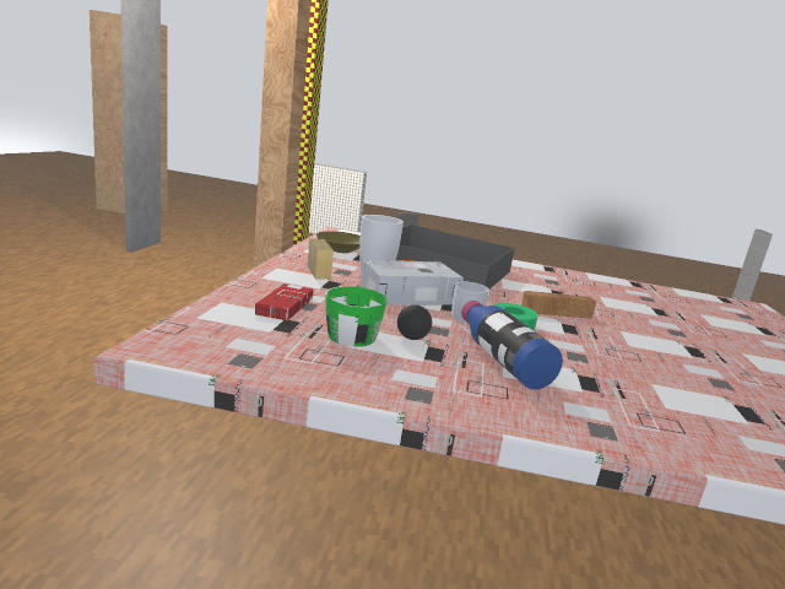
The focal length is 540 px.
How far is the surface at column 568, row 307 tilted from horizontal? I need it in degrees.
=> 90°
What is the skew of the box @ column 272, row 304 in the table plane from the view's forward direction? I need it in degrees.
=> 9°
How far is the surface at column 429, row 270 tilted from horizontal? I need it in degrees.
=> 0°
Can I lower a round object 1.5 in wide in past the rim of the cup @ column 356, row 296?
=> Yep
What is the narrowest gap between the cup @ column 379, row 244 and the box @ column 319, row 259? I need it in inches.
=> 1.8 in
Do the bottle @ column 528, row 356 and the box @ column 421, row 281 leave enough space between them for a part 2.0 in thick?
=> Yep
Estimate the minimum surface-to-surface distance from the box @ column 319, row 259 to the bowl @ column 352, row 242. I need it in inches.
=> 3.2 in
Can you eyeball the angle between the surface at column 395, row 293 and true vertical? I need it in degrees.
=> 0°
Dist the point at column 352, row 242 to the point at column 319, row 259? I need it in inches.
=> 9.0 in
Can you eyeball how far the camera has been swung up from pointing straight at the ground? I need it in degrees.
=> 72°
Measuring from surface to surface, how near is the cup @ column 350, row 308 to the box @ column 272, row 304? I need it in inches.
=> 2.0 in
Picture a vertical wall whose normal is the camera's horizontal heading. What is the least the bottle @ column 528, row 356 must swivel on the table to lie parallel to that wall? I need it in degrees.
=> 71°
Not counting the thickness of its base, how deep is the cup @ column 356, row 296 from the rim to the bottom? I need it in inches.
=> 1.9 in
